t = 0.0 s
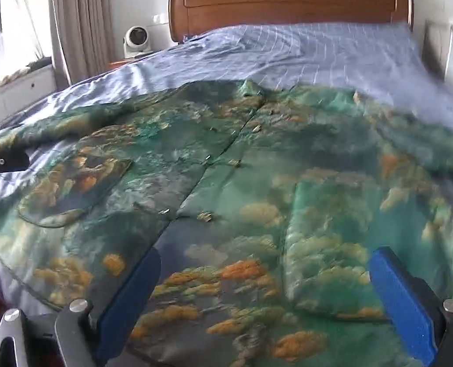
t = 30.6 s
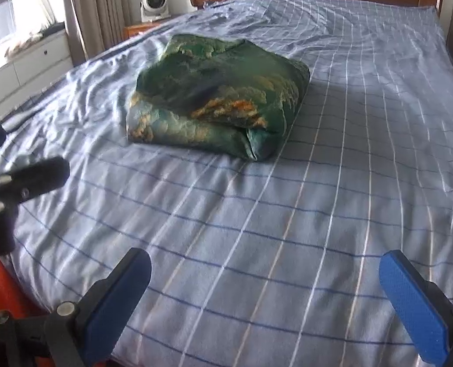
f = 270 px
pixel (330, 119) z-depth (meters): 0.47
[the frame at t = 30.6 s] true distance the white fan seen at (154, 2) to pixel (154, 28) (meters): 0.81
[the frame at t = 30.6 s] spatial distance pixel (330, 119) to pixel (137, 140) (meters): 0.36
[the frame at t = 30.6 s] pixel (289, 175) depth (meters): 0.36
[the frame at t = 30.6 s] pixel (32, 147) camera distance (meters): 0.50
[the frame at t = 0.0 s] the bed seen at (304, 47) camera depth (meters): 1.29
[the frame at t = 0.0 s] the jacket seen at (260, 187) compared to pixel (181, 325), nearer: pixel (181, 325)
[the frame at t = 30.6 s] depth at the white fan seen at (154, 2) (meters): 1.80
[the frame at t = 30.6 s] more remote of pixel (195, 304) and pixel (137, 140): pixel (137, 140)
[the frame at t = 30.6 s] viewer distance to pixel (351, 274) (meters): 0.24
